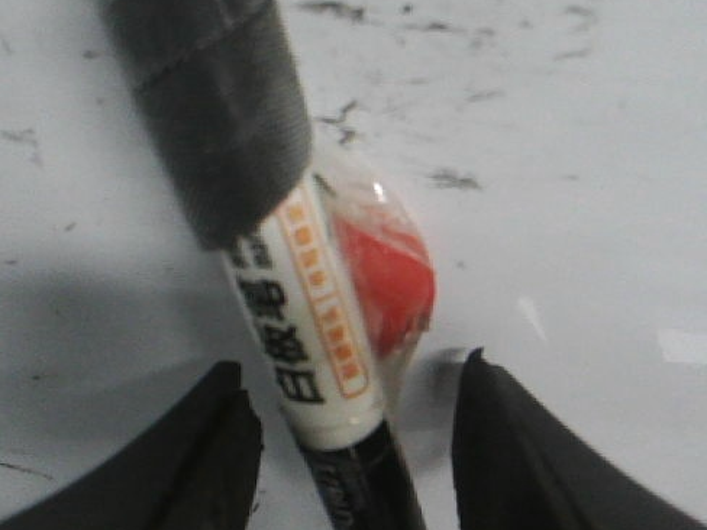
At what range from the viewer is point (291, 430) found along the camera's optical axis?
0.103m

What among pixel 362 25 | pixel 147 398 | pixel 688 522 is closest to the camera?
pixel 688 522

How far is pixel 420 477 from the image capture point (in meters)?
0.145

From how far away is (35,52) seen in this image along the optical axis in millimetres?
102

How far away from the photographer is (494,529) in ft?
0.334

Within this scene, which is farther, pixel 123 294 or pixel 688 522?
pixel 123 294

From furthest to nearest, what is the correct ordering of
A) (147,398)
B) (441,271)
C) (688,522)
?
(147,398) > (441,271) > (688,522)

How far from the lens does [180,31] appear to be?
0.073 m

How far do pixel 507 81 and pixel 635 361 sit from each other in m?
0.056

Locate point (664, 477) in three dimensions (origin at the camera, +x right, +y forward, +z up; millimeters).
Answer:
(60, 138, -41)

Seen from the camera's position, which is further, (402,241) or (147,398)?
(147,398)

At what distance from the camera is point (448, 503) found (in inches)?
5.82

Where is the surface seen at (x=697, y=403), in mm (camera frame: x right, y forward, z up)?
(61, 128, -25)

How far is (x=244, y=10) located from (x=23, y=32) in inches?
1.74

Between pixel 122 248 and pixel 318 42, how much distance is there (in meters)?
0.049

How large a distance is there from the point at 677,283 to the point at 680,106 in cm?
3.0

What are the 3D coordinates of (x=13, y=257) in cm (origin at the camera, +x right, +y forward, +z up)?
(-5.8, 12.3, 0.1)

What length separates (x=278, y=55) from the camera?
0.263ft

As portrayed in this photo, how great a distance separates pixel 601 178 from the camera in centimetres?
10.5

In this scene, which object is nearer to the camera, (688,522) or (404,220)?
(688,522)

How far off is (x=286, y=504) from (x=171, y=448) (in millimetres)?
68

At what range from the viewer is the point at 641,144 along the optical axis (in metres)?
0.102

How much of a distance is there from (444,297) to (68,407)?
78 millimetres
